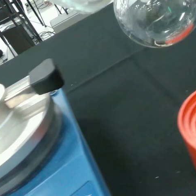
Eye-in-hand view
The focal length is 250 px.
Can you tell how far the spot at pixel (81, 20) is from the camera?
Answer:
Somewhere near 72.8 centimetres.
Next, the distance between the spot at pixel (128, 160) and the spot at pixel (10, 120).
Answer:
13.1 centimetres or so.
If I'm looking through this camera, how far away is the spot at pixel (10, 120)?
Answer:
It's roughly 24.8 centimetres from the lens.
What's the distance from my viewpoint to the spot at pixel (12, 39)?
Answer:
Roughly 279.7 centimetres from the viewpoint.
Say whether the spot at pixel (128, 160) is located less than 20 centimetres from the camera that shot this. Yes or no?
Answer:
No.
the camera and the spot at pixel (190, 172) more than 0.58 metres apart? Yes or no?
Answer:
No.
